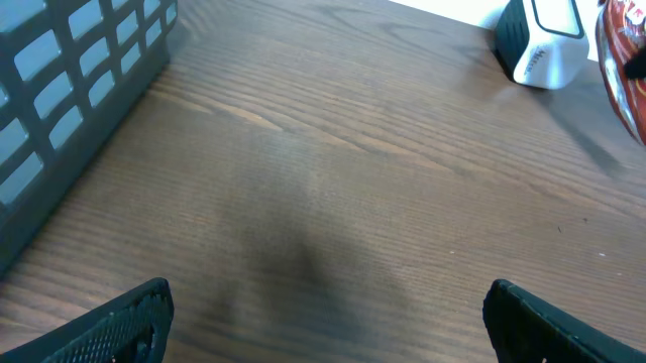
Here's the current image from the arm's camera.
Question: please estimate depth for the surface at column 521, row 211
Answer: 28.7cm

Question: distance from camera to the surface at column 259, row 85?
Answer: 31.3cm

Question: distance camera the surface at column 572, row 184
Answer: 32.6cm

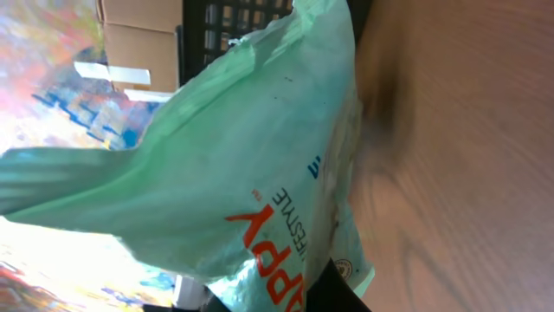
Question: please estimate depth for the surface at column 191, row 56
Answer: 41.5cm

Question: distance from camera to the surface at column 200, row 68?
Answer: 42.9cm

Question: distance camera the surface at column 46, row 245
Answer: 142.1cm

